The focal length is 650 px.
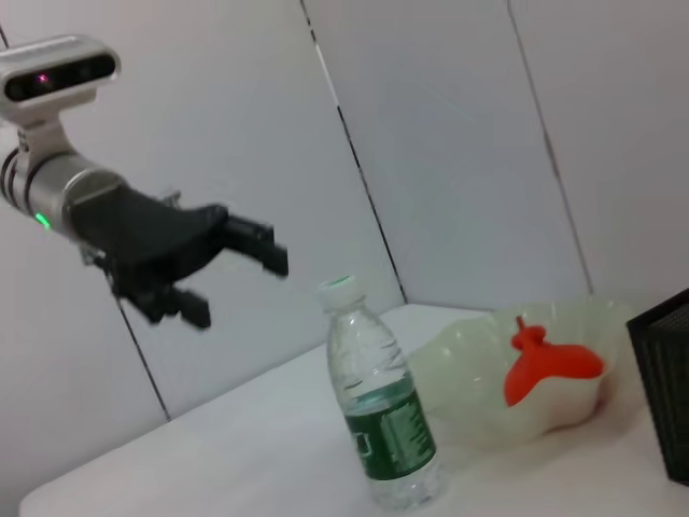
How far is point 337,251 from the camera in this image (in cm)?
101.4

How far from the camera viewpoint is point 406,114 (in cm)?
86.5

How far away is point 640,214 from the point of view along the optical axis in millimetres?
598

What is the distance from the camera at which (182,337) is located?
91.9 centimetres

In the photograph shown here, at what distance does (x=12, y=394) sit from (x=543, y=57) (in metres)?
0.738

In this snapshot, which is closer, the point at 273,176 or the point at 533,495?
the point at 533,495

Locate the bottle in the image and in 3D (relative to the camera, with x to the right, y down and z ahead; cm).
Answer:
(379, 405), at (2.0, 10.7, 47.7)

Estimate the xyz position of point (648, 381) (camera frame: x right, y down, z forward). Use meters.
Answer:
(0.183, 0.075, 0.406)

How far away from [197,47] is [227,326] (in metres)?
0.396

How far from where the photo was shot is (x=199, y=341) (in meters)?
0.928

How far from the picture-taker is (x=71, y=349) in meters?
0.859

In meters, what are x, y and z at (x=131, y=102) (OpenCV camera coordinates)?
(-0.295, -0.211, 0.881)

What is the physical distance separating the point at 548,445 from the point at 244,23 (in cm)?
71.9

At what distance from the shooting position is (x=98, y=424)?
0.874 metres

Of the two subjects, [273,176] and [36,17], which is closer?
[36,17]

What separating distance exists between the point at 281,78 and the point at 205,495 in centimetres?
59.9

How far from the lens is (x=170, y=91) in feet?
2.959

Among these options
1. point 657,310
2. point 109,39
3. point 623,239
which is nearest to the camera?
point 657,310
